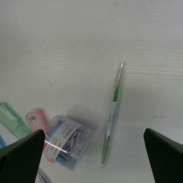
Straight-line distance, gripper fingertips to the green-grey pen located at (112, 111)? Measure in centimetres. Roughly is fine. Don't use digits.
Ten centimetres

